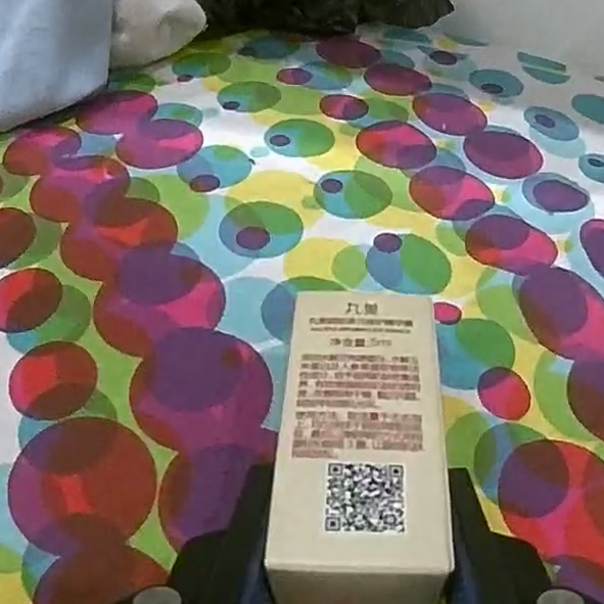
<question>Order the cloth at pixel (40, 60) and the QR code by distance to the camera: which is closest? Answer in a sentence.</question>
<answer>It looks like the QR code is nearer.</answer>
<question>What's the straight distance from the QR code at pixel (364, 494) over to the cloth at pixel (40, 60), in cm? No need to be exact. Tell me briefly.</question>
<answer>Close to 19cm.</answer>
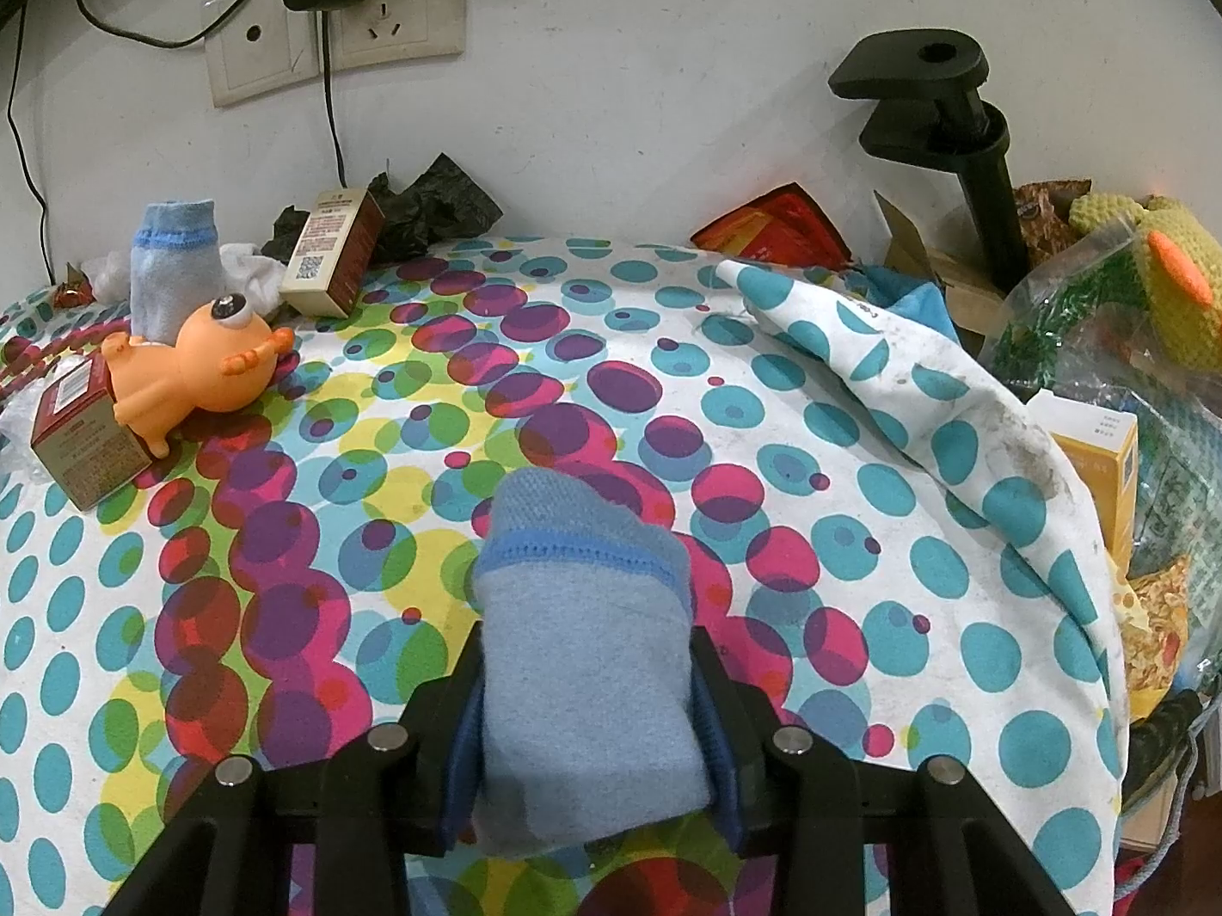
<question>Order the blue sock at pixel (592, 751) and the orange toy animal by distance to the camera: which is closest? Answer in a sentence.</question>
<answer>It looks like the blue sock is nearer.</answer>
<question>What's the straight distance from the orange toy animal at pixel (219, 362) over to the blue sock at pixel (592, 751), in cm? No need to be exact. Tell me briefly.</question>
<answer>Close to 18cm.</answer>
